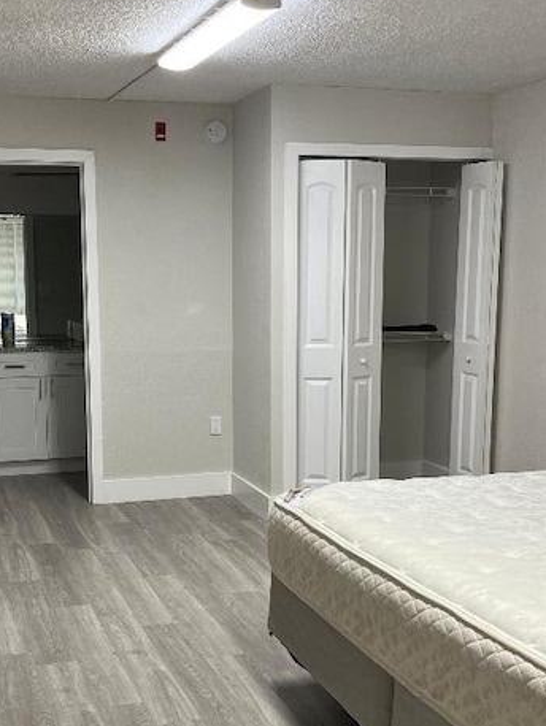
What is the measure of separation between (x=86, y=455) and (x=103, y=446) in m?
0.51

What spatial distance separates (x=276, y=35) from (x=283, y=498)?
2.00 metres

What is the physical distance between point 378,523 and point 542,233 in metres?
3.05

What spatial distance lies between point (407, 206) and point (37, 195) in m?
2.60

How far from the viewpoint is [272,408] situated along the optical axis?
5.62 metres

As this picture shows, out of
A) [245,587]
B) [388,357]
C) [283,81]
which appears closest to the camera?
[245,587]

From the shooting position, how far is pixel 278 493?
220 inches

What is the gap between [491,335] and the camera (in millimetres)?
5868

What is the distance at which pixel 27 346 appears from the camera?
696 centimetres

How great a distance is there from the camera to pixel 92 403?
600 centimetres

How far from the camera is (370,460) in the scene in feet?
19.1

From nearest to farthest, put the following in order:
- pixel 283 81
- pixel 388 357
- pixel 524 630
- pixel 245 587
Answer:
1. pixel 524 630
2. pixel 245 587
3. pixel 283 81
4. pixel 388 357

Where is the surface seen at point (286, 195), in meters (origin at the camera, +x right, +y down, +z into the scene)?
(0.07, -0.89, 5.48)

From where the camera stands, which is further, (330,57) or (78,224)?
(78,224)

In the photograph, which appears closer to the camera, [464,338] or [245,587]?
[245,587]

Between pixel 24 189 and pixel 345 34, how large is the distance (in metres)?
3.52

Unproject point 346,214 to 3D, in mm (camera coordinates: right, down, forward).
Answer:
(394, -795, 5523)

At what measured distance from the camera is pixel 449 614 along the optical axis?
2284 mm

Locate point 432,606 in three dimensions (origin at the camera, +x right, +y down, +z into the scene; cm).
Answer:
(37, 57, 235)

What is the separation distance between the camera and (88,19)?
3.88 m

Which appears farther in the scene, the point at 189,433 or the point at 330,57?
the point at 189,433

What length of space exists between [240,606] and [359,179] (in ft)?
8.15

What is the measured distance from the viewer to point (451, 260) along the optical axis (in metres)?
6.45
